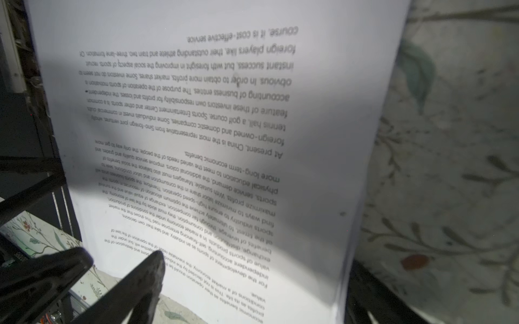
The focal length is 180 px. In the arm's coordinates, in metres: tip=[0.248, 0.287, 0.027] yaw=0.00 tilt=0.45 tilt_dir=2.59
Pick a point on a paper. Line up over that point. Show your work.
Paper: pixel (215, 105)
Going straight down, the gripper lands at: (259, 240)
Offset right in the image ≈ -0.023 m
Offset up in the image ≈ 0.074 m
Image right, in the arm's axes = (cos(yaw), sin(yaw)) = (cos(0.00), sin(0.00)) = (1.000, 0.000)
Image up, in the arm's axes = (-sin(yaw), cos(yaw)) = (0.000, 1.000)
Move = offset right · image right + offset up · image up = -0.023 · (1.000, 0.000) + 0.074 · (0.000, 1.000) = (-0.023, 0.074) m
Goal = tip + move = (0.248, 0.287) + (-0.023, 0.074) = (0.225, 0.361) m
Distance to move = √((-0.023)² + 0.074²) = 0.077 m
Already lined up (within 0.02 m)? 0.077 ≥ 0.02, so no
